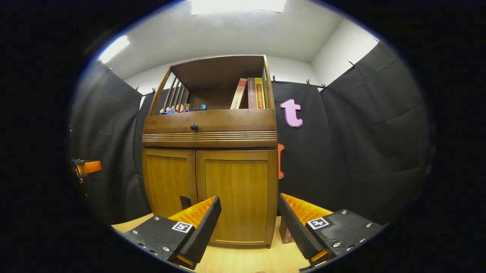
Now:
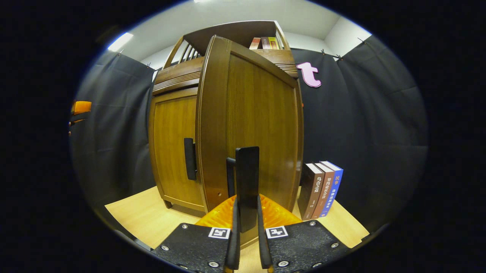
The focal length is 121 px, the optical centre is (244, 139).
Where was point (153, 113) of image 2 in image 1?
[146, 164]
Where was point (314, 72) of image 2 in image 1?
[297, 110]
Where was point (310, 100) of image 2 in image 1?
[289, 142]
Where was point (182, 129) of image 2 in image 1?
[176, 185]
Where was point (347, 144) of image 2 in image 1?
[328, 176]
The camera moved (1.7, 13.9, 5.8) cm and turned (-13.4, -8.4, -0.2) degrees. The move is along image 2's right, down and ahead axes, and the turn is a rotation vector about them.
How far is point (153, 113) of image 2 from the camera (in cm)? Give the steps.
In image 1: (146, 164)
Lens distortion: too large to triangulate
Depth ≈ 37.3 cm
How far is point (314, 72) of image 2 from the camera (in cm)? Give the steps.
In image 1: (297, 110)
Lens distortion: too large to triangulate
Depth ≈ 78.1 cm
